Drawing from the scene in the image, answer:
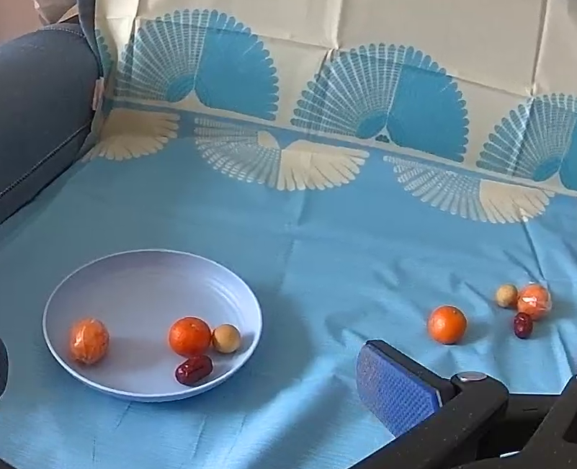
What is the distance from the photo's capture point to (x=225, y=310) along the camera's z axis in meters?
0.506

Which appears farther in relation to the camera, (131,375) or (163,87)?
(163,87)

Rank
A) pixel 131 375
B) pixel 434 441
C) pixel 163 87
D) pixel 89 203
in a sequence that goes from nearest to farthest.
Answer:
pixel 434 441 < pixel 131 375 < pixel 89 203 < pixel 163 87

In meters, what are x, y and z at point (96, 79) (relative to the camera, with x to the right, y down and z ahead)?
(-0.296, -0.245, 0.788)

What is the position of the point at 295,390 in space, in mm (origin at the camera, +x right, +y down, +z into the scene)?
(9, 128, 437)

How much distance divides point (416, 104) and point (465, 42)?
12.2cm

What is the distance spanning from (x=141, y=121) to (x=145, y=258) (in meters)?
0.358

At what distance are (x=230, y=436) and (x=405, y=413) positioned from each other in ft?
1.041

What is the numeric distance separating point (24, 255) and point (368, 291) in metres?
0.367

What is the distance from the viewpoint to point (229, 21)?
2.519ft

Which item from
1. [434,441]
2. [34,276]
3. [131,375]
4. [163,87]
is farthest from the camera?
[163,87]

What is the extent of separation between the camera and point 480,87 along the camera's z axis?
76.4 cm

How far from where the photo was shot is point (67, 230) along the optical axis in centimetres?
58.3

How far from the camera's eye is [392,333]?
0.516 meters

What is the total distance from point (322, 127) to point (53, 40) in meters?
0.443

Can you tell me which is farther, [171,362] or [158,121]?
[158,121]

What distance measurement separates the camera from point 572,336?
1.736ft

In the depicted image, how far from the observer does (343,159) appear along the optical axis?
2.599ft

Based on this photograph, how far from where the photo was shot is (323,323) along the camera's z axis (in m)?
0.522

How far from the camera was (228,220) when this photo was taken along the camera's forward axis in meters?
0.653

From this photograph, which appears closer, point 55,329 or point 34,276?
point 55,329

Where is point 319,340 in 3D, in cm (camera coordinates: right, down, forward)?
(3.1, 9.8, 50.0)

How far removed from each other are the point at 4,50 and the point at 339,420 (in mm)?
669
